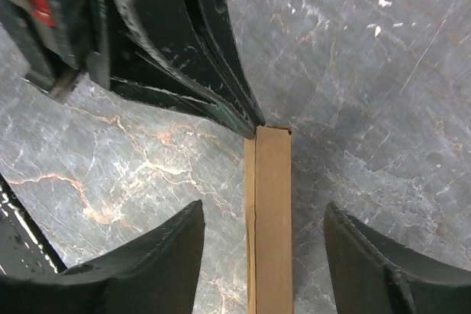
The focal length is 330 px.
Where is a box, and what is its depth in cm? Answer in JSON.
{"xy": [267, 150], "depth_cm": 18.6}
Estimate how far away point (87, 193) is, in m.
0.28
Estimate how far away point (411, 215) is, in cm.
26.6
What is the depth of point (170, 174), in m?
0.28
